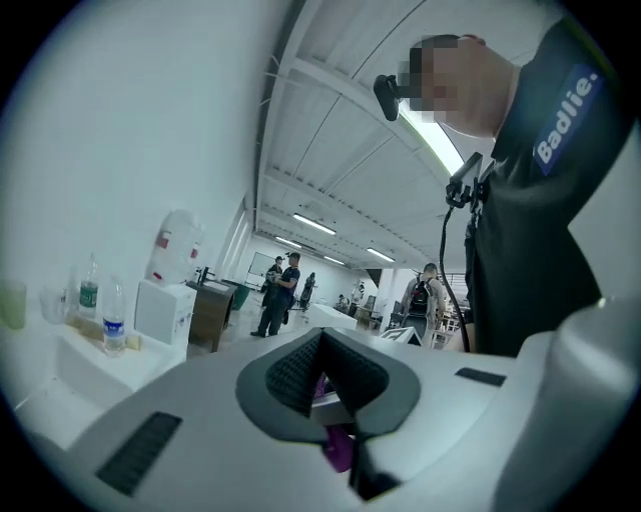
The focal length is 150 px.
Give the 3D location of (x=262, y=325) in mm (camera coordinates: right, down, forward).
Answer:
(-1033, 1250, 2464)

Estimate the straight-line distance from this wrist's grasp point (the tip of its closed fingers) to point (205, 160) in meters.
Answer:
1.42

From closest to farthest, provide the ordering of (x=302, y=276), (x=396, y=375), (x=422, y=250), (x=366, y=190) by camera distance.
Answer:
(x=396, y=375) → (x=366, y=190) → (x=422, y=250) → (x=302, y=276)

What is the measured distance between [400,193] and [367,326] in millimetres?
4774

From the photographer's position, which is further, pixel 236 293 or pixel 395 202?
pixel 236 293

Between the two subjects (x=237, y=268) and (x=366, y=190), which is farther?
(x=237, y=268)

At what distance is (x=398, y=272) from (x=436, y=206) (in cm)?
349.2

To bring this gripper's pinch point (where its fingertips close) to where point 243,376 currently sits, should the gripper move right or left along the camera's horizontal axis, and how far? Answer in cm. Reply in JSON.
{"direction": "left", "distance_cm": 4.1}

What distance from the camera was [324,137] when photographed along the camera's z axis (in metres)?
1.74

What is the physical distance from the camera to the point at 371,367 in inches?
2.47

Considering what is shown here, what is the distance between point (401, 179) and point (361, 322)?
4891 millimetres

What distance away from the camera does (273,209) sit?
4483 mm

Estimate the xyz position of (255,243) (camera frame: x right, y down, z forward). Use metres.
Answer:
(-2.292, -0.441, 5.086)

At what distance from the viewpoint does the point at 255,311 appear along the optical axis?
3821 millimetres

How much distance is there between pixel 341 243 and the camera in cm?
519.2

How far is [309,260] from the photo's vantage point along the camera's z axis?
5.32 metres

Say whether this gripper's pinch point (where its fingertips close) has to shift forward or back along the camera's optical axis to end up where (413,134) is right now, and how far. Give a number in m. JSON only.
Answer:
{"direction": "forward", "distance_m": 1.043}

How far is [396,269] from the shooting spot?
5296mm

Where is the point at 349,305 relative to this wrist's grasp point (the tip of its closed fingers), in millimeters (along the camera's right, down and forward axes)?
(1018, 1750, 5153)

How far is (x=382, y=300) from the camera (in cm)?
519.4

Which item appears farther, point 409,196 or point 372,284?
point 372,284

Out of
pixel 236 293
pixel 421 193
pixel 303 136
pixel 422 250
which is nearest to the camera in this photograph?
pixel 303 136

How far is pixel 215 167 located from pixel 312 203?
266.2 centimetres

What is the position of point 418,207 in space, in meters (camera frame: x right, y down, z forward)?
(1.853, -0.925, 2.509)

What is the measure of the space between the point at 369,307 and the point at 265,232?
465.0 cm

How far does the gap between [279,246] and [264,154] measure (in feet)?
11.64

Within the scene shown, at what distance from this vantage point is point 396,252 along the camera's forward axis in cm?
477.2
